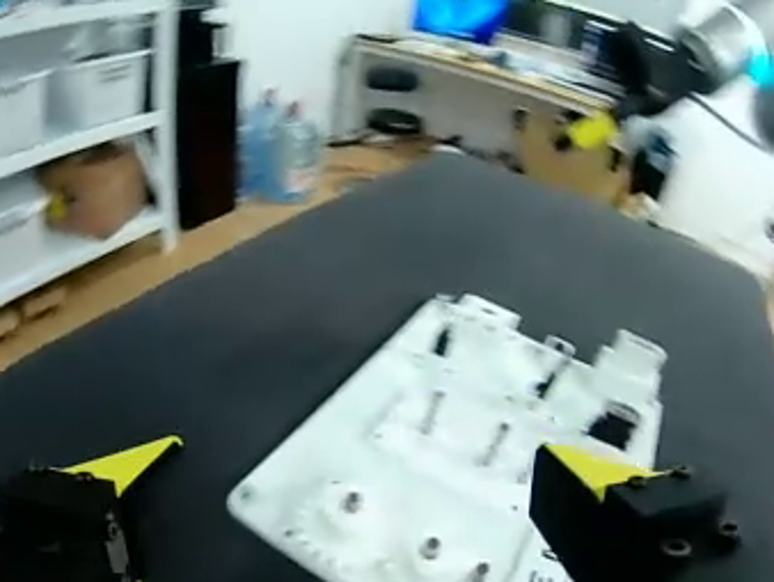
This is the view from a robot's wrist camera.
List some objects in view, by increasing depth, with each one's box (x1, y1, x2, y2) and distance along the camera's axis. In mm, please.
1. white storage bin: [60, 53, 149, 128]; 1276 mm
2. cardboard box: [39, 144, 147, 238]; 1419 mm
3. cardboard box: [515, 112, 627, 204]; 1665 mm
4. water bottle: [238, 89, 277, 199]; 2042 mm
5. water bottle: [277, 101, 321, 202]; 2075 mm
6. wooden desk: [337, 37, 618, 131]; 2375 mm

